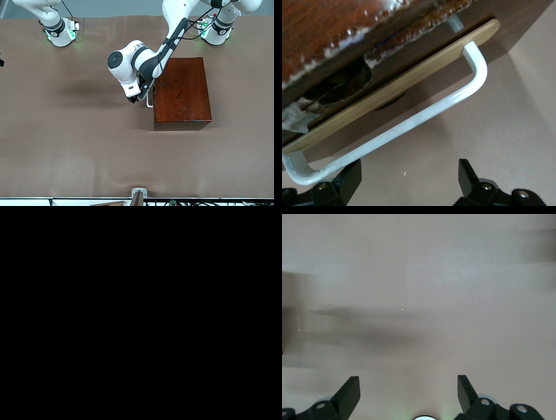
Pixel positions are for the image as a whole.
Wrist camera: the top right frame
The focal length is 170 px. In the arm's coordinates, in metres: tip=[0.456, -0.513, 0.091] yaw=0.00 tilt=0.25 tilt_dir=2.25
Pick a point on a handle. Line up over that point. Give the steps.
Handle: at (410, 125)
Spot straight below the gripper: (424, 150)
Error right in the image ≈ 0.013 m, ignoring height (the point only appears left of the landing spot because of the viewpoint)
Error up in the image ≈ 0.043 m
Image right, in the arm's axes = (cos(yaw), sin(yaw)) = (cos(0.00), sin(0.00)) = (1.000, 0.000)
Image up, in the arm's axes = (-sin(yaw), cos(yaw)) = (0.000, 1.000)
Move = error right · image right + error up · image up = 0.013 · (1.000, 0.000) + 0.043 · (0.000, 1.000) = (0.013, 0.043) m
New position = tip + move = (0.456, -0.513) + (0.013, 0.043) = (0.469, -0.470) m
Distance to move = √(0.013² + 0.043²) = 0.045 m
Lined up before moving (within 0.02 m)? 0.045 ≥ 0.02, so no
